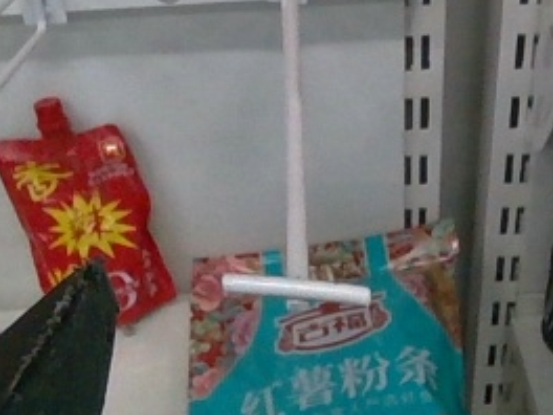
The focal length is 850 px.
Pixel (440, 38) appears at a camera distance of 569 mm.
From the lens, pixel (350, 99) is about 587 mm away.
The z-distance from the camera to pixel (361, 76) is 576 mm.
